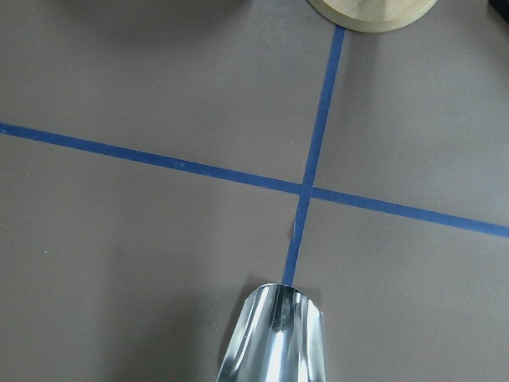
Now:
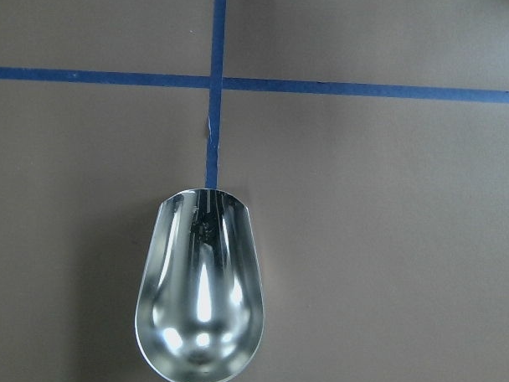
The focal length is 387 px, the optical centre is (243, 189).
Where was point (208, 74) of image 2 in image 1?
[301, 182]
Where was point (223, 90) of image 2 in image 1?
[312, 199]
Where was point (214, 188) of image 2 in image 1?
[290, 284]
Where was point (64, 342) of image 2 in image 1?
out of view
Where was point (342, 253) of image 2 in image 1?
[397, 362]
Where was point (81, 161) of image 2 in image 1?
[174, 241]
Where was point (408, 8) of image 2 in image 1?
[486, 152]
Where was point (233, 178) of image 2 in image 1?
[308, 279]
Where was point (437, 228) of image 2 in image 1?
[485, 352]
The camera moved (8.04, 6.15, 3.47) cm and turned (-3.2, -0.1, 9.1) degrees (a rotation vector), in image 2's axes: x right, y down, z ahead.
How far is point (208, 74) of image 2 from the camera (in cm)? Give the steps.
Same point in image 1: (301, 182)
Lens distortion: small
With the camera's turn undone = (301, 182) rotated by (3.2, 0.1, -9.1) degrees = (298, 151)
Parallax in x = 298 - 208 = 90 px
Pixels from centre = 298 - 243 = 55 px
Depth = (focal length · move right - pixels from centre · move ahead) / parallax = (387 · 8.04 - 55 · 3.47) / 90 = (3111.48 - 190.85) / 90 = 2920.63 / 90 = 32.5 cm
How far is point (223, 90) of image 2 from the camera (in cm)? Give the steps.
Same point in image 1: (312, 199)
Lens distortion: small
With the camera's turn undone = (312, 199) rotated by (3.2, 0.1, -9.1) degrees = (312, 166)
Parallax in x = 312 - 223 = 89 px
Pixels from centre = 312 - 243 = 69 px
Depth = (focal length · move right - pixels from centre · move ahead) / parallax = (387 · 8.04 - 69 · 3.47) / 89 = (3111.48 - 239.43) / 89 = 2872.05 / 89 = 32.3 cm
